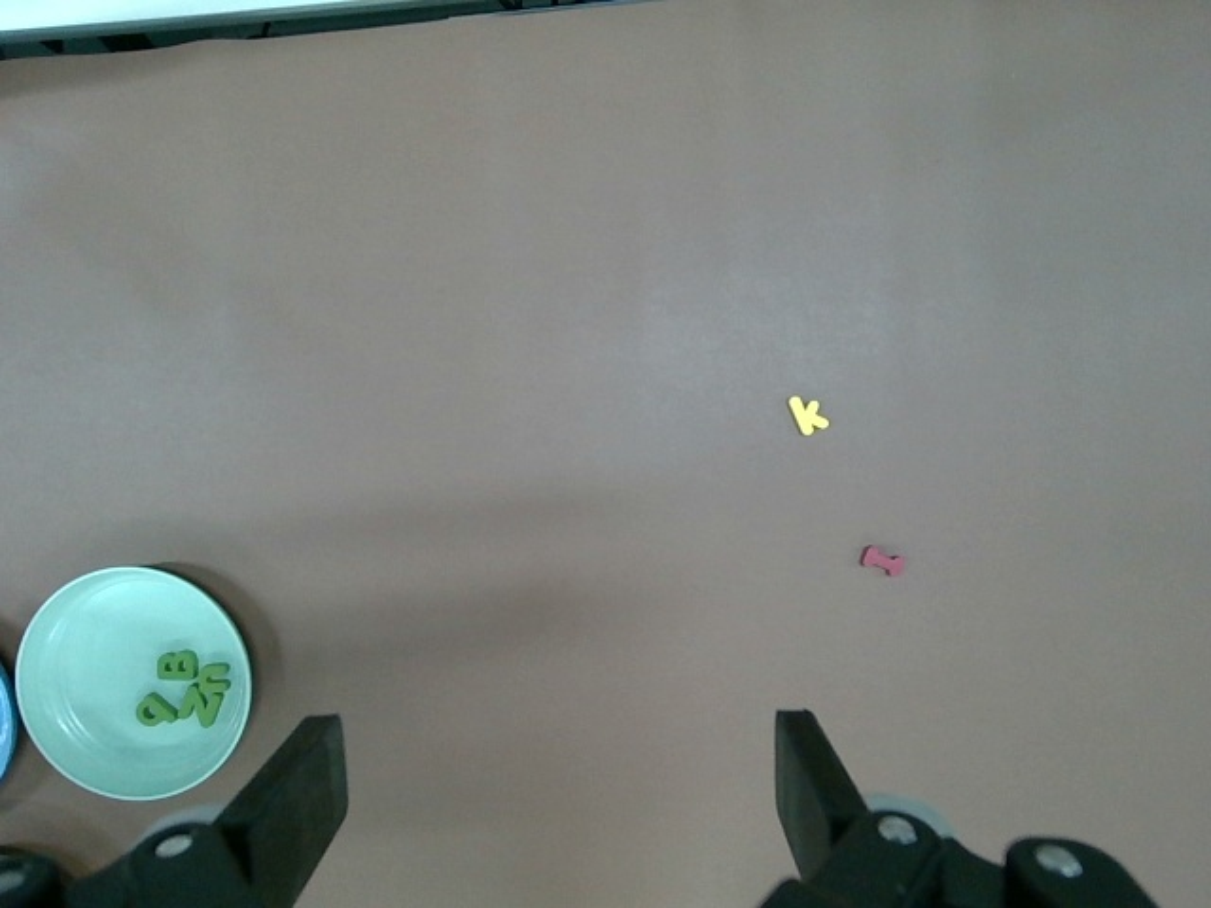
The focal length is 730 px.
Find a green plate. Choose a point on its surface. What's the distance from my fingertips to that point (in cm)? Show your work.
Where the fingertips would meet: pixel (561, 723), depth ≈ 16.4 cm
Green plate: pixel (133, 661), depth ≈ 62.4 cm
Forward = object depth − fingertip depth = 62.4 − 16.4 = 46.0 cm
Right of the fingertips ≈ -39.9 cm
Down from the fingertips ≈ 11.6 cm
Straight-line distance = √(forward² + right² + down²) = √(46.0² + (-39.9)² + 11.6²) = 62.0 cm
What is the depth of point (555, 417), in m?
0.61
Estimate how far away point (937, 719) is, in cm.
61.3
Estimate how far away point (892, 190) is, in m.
0.59
